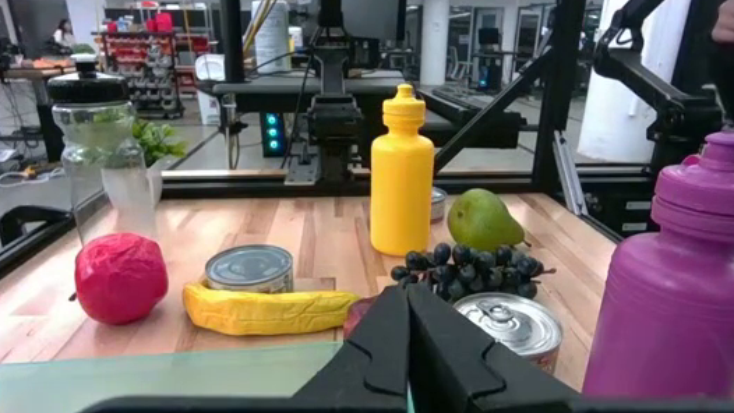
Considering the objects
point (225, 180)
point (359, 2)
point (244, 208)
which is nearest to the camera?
point (244, 208)

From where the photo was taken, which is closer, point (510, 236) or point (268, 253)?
point (268, 253)

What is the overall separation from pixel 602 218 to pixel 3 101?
4.869 metres

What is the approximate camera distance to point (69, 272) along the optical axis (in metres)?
0.496

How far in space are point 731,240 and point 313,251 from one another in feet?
1.378

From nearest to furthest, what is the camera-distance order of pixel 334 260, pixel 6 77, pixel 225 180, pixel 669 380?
pixel 669 380 → pixel 334 260 → pixel 225 180 → pixel 6 77

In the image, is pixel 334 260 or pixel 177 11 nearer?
pixel 334 260

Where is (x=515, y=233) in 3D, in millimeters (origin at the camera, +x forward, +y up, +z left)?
(544, -33, -179)

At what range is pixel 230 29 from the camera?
1051 millimetres

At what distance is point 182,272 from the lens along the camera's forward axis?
500mm

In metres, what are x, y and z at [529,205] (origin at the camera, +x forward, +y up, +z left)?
(0.722, 0.001, -0.260)

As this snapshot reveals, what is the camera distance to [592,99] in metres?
3.721

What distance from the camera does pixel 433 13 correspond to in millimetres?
4075

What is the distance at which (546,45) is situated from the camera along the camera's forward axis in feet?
2.327

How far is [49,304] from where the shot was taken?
0.433 metres

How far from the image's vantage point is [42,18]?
426.3 cm

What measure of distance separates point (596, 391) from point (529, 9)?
186.45 inches

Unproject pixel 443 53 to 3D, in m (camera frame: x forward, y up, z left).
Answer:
(4.182, 1.395, -0.695)

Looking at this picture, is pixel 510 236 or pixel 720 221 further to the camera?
pixel 510 236

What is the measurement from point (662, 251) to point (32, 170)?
14.643 ft

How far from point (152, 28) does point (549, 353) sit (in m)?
4.937

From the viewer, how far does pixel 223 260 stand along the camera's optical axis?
45.3cm

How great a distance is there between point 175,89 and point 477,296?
4.744 metres
